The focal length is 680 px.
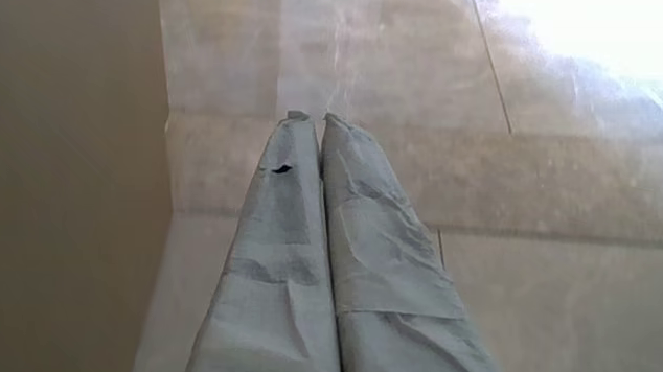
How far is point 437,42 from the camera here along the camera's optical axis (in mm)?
1464

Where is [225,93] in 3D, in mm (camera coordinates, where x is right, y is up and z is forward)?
(-206, 175, 1267)

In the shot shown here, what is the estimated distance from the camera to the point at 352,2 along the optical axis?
156.5 cm

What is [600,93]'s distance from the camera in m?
1.368

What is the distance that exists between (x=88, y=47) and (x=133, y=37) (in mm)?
165

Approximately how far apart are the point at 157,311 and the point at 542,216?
60.6 centimetres

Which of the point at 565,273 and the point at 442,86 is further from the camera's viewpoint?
the point at 442,86

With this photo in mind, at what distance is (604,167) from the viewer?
1.202 m

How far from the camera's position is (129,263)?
0.774 metres

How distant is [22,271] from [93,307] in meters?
0.189

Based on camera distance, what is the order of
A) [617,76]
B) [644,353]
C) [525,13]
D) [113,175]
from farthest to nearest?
[525,13], [617,76], [644,353], [113,175]

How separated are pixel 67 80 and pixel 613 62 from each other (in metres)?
1.228

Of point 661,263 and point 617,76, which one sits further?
point 617,76

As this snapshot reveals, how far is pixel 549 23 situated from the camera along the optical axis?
1557 mm

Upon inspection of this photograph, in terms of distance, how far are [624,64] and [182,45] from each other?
35.74 inches

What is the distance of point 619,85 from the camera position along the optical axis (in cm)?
139.1

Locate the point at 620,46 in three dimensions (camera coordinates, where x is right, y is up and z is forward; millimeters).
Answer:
(601, 295, 1501)

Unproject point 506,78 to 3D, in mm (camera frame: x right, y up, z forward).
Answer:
(337, 212, 1381)

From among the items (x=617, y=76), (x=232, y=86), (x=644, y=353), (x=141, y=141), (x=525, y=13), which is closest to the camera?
(x=141, y=141)

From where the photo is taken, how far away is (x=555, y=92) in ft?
4.449

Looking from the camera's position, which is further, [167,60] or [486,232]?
[167,60]

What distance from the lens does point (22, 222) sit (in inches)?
17.95

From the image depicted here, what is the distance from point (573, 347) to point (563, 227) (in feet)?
0.733
